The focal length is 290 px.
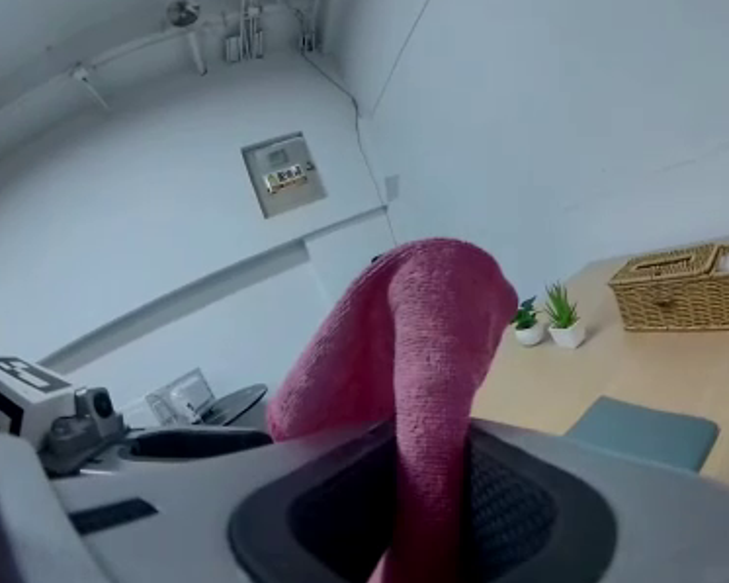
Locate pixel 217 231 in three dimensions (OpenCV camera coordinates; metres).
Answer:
(-1.039, -0.402, 2.002)

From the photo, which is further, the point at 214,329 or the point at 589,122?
the point at 214,329

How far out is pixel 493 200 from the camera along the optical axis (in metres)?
1.283

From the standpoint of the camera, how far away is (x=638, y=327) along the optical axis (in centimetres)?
37.0

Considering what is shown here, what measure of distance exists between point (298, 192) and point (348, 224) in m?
0.449

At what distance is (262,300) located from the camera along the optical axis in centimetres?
210.9

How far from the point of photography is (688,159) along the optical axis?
44.9 centimetres

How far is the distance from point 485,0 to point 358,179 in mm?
1568

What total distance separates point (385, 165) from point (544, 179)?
143.1 cm

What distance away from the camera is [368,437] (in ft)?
0.293

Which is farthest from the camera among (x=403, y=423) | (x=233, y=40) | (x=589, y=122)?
(x=233, y=40)

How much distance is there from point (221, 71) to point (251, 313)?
6.566 ft

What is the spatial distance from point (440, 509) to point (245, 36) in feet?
9.506

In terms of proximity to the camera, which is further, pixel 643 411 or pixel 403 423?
pixel 643 411

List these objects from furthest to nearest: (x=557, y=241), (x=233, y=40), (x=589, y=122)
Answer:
(x=233, y=40), (x=557, y=241), (x=589, y=122)

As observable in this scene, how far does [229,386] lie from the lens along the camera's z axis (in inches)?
79.62

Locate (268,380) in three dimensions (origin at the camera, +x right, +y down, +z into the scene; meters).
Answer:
(-0.691, 0.632, 2.080)

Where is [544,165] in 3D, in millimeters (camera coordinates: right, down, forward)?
(683, -491, 934)

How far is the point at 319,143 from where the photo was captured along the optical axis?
218.9 centimetres

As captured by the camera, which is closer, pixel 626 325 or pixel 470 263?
pixel 470 263

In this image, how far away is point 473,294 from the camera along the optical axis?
9.7cm

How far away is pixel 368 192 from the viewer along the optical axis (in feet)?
7.373

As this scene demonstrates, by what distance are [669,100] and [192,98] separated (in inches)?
113.82
